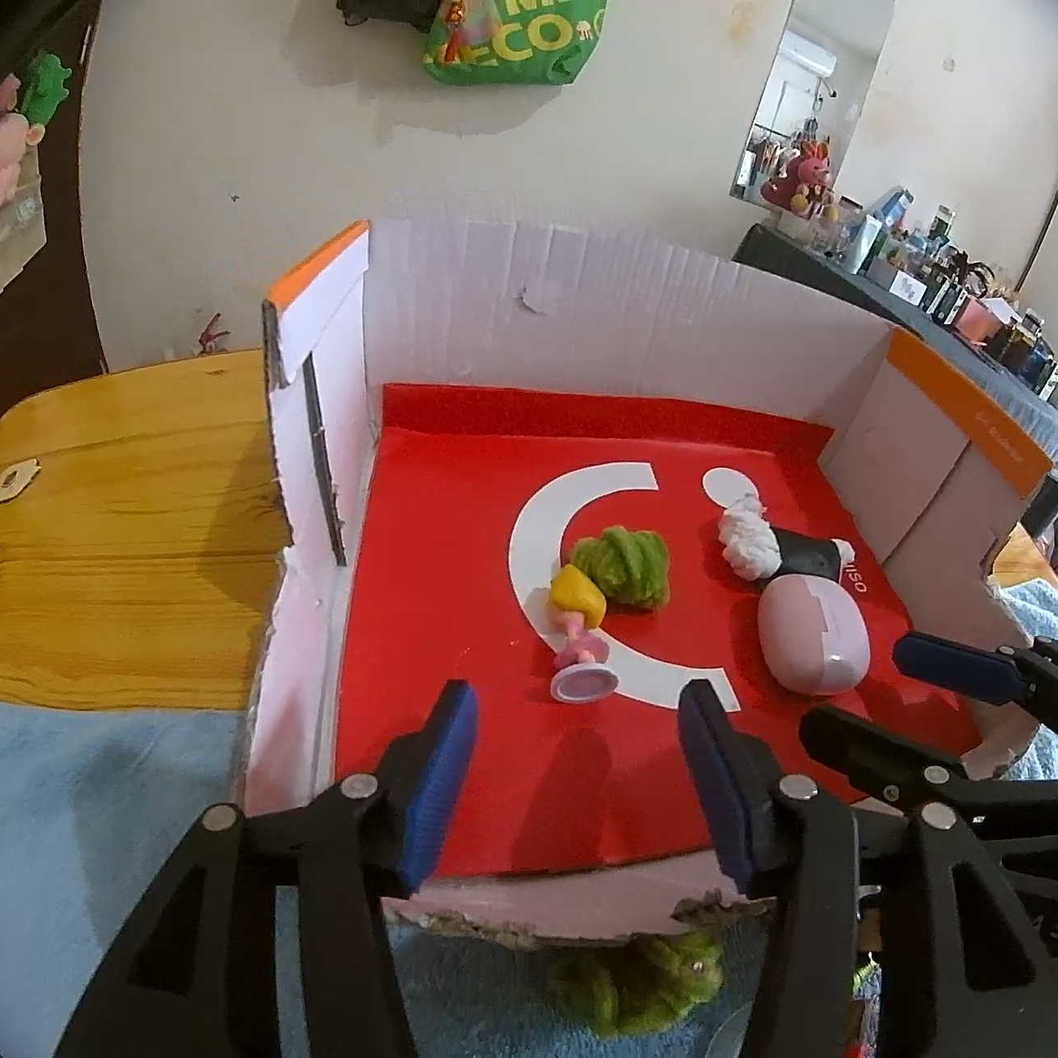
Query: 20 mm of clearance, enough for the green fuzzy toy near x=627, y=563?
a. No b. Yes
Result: a
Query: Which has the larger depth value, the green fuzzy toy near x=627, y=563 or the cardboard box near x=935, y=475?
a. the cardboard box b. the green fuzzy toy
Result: a
